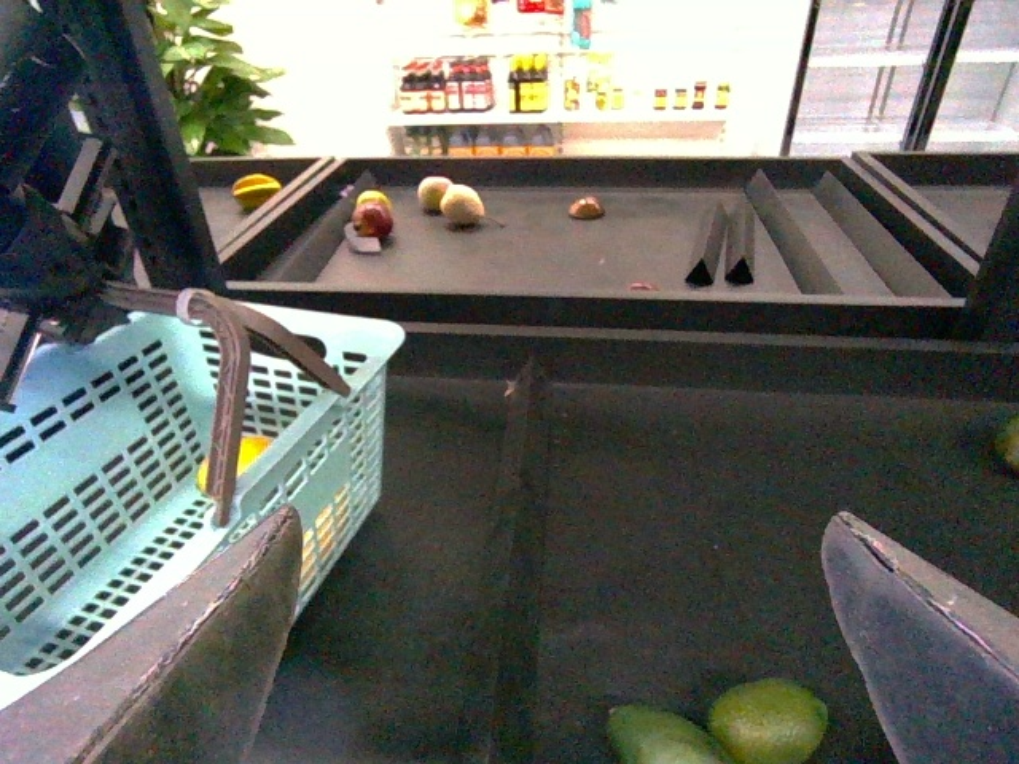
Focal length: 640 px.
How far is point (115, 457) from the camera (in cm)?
57.4
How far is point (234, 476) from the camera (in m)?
0.344
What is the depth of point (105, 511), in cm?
57.0
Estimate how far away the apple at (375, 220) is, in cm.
136.0
